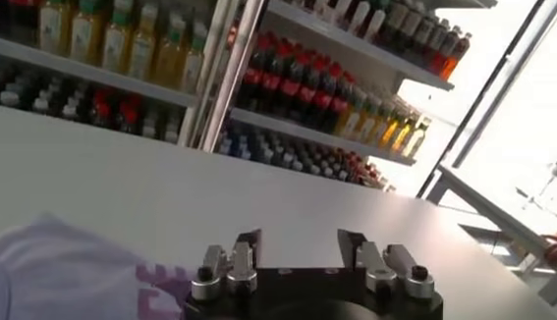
how far past point column 256, row 92 is point column 376, row 150, depth-wise
Roughly is fine. Tell me briefly.
=> Depth difference is 23 cm.
how far past point column 458, row 235 is point column 322, row 74, depth-wise
Roughly is fine. Tell me briefly.
=> Depth difference is 46 cm.
how far past point column 263, row 121 is point column 405, row 105, depth-wise
Roughly is fine. Tell me briefly.
=> Depth difference is 27 cm.
dist point column 376, row 150 to point column 395, row 144? Roughly is fine. Tell me briefly.
=> My estimate is 11 cm.
Estimate the distance between the camera and point column 395, row 144. Roughly is fine. Tell me briefly.
=> 136 cm from the camera.
Between point column 458, row 235 and point column 256, row 92, how far is it? Roughly is fine. Tell me briefly.
=> Close to 72 cm.
